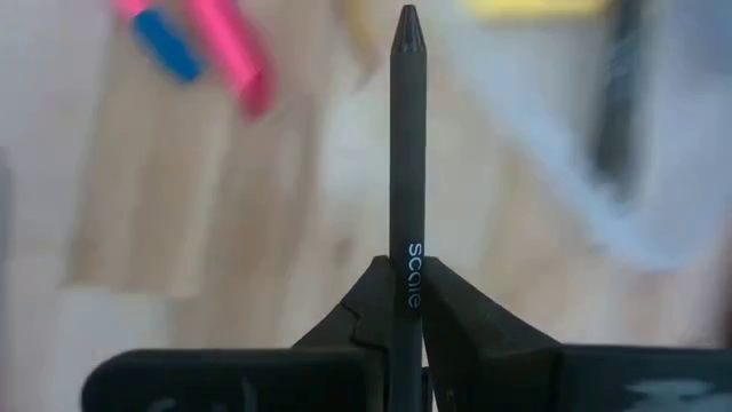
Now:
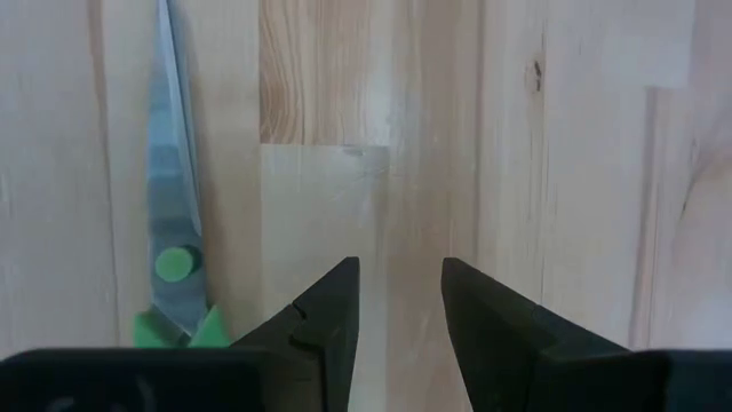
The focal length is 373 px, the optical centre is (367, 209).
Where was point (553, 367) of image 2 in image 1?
on the gripper
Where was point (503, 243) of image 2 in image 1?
hidden
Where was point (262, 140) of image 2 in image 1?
[68, 282]
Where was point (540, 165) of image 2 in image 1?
hidden
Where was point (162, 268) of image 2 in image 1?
out of view
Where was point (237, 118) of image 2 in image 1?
[46, 261]
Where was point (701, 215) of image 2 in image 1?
hidden
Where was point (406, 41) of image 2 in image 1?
[227, 211]
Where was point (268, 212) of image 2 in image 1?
[63, 344]
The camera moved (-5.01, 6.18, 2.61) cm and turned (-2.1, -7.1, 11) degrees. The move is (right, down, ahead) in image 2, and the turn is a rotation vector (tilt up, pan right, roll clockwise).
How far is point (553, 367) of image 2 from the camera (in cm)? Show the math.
Same point in image 1: it moves with the camera, so can't triangulate
Depth ≈ 5.4 cm
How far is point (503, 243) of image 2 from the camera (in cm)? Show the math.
Same point in image 1: hidden, so can't triangulate
Depth ≈ 14.3 cm
